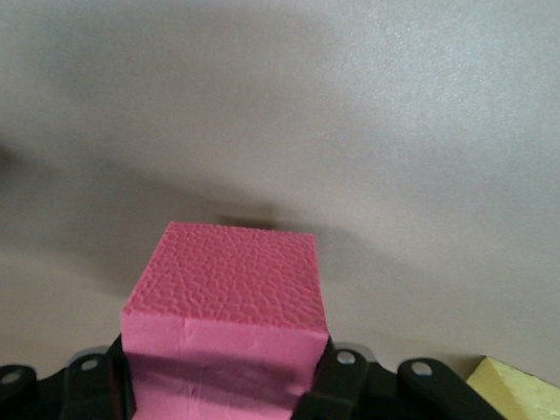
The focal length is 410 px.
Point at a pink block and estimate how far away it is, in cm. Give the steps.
Position in the image: (224, 318)
Edges: (121, 321), (325, 321)
Apparent size = 325 − 121 = 204 px
True size ≈ 6.1 cm
Depth = focal length × true size / apparent size = 410 × 6.1 / 204 = 12.3 cm
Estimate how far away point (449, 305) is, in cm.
20.2
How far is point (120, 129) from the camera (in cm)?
18.5
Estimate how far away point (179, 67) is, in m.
0.175
